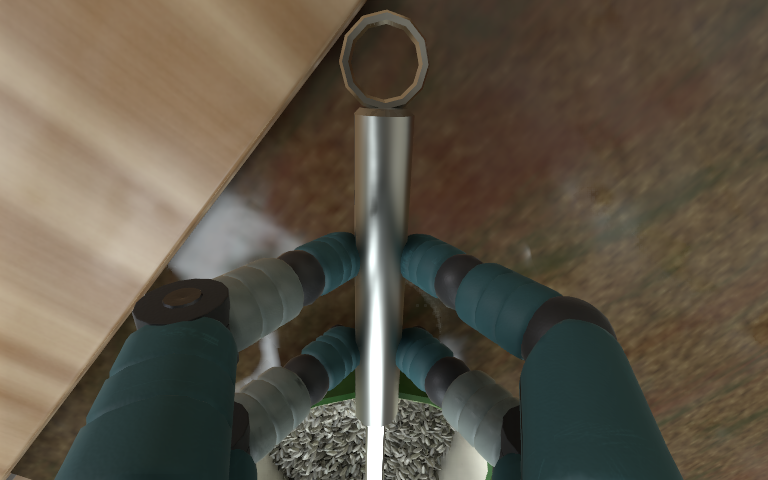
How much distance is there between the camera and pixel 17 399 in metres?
0.193

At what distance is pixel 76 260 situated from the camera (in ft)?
0.534

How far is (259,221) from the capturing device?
184 mm

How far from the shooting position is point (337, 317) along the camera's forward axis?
0.214 metres

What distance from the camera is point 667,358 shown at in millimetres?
257

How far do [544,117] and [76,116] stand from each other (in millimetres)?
200

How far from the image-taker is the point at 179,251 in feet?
0.613

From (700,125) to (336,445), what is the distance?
0.274 m

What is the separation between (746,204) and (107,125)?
12.80 inches

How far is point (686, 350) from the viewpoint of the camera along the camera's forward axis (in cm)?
25.5

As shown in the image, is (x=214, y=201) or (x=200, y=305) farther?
(x=214, y=201)

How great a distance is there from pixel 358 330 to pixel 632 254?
184 mm

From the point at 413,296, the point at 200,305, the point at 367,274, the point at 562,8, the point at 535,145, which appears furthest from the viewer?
the point at 413,296

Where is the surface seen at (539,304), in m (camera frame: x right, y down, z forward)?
(0.034, 0.014, 0.078)

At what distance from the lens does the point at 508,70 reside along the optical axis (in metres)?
0.164

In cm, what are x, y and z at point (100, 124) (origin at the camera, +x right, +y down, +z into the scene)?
(-11.0, -4.5, 14.0)

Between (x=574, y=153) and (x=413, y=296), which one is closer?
(x=574, y=153)

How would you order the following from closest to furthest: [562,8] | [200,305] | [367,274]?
[200,305] → [367,274] → [562,8]

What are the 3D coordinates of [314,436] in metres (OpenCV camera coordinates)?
(-0.042, 0.120, 0.218)

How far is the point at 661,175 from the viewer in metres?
0.194

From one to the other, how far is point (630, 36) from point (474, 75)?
73 millimetres

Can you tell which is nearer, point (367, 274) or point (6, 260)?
point (367, 274)

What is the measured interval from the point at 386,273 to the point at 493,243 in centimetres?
11.2
